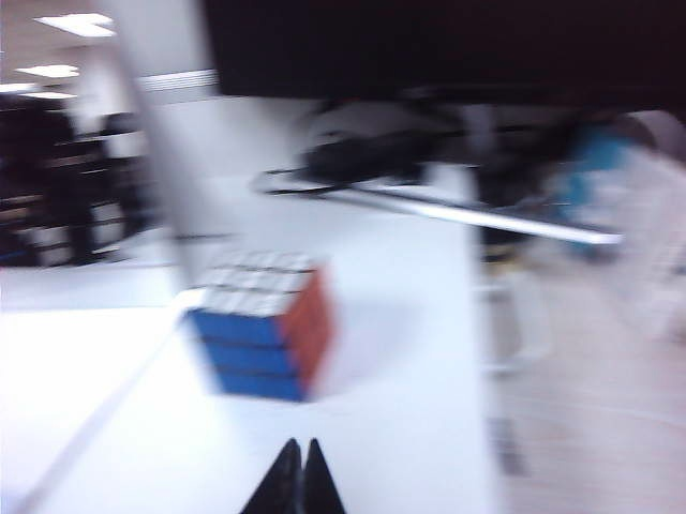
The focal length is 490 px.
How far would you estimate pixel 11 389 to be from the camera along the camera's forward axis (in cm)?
29.3

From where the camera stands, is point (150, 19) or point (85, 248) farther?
point (150, 19)

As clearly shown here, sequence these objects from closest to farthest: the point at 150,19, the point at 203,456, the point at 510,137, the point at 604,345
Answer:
1. the point at 203,456
2. the point at 604,345
3. the point at 510,137
4. the point at 150,19

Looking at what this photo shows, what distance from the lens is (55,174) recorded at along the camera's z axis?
1.282ft

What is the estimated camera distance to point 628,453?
10.35 inches

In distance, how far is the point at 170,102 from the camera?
0.642 metres

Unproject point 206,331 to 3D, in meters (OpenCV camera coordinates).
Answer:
(-0.070, 0.037, 0.240)

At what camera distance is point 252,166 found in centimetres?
64.7

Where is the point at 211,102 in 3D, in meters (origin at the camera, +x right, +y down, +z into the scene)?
(-0.174, -0.194, 0.618)

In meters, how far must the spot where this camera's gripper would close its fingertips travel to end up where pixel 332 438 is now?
0.138

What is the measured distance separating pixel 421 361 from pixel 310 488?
18.7 cm

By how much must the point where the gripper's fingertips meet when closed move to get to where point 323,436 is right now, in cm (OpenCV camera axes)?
(-0.3, 4.7, 13.2)

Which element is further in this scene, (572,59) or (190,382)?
(572,59)

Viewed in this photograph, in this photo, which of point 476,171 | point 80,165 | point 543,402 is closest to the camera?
point 543,402

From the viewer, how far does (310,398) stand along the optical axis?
250mm

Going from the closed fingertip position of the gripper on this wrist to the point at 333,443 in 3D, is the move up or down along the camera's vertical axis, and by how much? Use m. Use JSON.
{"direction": "down", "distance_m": 0.049}

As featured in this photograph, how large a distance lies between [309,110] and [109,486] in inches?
17.97

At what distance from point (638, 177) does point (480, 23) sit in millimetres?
164

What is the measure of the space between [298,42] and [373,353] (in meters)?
0.338

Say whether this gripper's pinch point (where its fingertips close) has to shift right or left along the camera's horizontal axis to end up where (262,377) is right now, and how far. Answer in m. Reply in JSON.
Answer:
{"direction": "left", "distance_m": 0.035}

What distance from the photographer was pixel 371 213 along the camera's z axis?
16.95 inches

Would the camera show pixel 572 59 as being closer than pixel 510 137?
Yes

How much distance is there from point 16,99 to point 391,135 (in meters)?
0.340

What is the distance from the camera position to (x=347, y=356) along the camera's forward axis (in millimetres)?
273

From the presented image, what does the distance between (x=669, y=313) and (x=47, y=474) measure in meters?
0.374

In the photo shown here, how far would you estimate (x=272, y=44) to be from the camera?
0.495 metres

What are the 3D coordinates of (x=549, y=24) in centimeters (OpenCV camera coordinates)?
(14.1, -16.4, 34.6)
